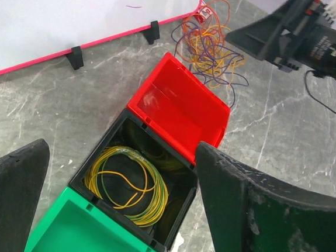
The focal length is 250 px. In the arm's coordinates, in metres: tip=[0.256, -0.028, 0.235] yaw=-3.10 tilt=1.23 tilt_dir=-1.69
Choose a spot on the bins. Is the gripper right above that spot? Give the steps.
Bins: pixel (121, 158)
Where the gripper would land: (57, 171)
Gap right in the picture ≈ 0.092 m
Gap up in the picture ≈ 0.023 m
Picture right, in the arm's axes = (cos(yaw), sin(yaw)) = (cos(-3.10), sin(-3.10)) = (-0.999, -0.042)
Picture up, in the arm's axes = (-sin(yaw), cos(yaw)) = (0.042, -0.999)
Move = gap right × picture right + gap up × picture up = 0.092 × (-0.999, -0.042) + 0.023 × (0.042, -0.999) = (-0.091, -0.027) m
Goal = tip + move = (0.256, -0.028) + (-0.091, -0.027) = (0.165, -0.055) m
Length of the move = √((-0.091)² + (-0.027)²) = 0.095 m
Lined up (within 0.02 m)? 0.095 ≥ 0.02, so no
